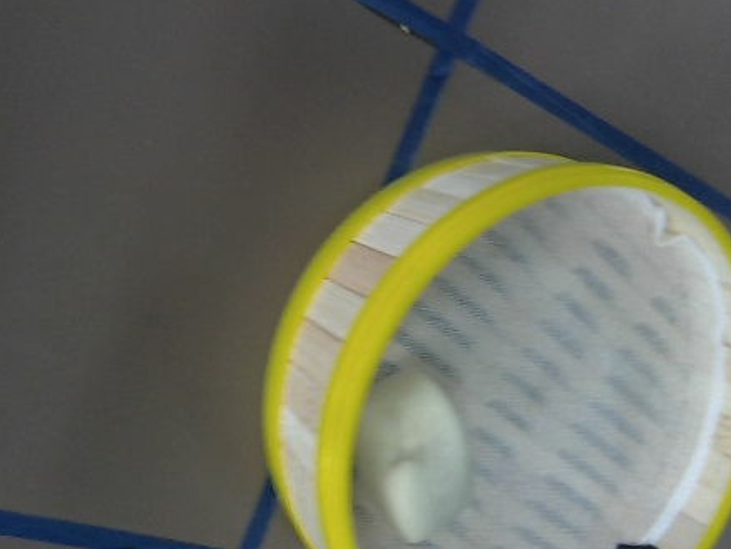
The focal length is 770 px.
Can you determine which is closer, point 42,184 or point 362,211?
point 42,184

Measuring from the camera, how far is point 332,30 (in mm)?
299

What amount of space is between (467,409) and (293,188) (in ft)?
0.391

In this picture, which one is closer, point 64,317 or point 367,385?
point 367,385

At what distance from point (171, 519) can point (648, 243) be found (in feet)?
0.745

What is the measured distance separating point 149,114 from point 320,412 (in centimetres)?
12.2

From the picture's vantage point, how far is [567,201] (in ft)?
1.044

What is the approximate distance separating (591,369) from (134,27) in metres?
0.237

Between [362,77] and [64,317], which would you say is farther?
[362,77]

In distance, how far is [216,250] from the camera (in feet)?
0.971

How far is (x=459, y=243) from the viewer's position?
0.258 meters

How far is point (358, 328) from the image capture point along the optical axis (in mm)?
249

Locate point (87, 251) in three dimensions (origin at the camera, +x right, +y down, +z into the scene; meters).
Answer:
(-0.100, -0.008, 0.273)

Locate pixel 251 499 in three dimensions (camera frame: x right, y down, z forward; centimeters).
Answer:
(-4.8, 9.6, 32.6)

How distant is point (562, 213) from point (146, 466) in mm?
195

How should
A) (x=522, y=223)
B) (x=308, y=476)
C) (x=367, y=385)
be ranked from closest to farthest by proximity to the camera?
1. (x=367, y=385)
2. (x=308, y=476)
3. (x=522, y=223)

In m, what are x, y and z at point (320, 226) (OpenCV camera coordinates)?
(-0.018, -0.019, 0.314)

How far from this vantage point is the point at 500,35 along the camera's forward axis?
1.102 ft

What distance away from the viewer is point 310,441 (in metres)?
0.266

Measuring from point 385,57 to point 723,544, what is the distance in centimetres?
37.2

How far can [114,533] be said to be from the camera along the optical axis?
29.9 cm

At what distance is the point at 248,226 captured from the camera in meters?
0.300

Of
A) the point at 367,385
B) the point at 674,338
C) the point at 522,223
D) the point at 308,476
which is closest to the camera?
the point at 367,385
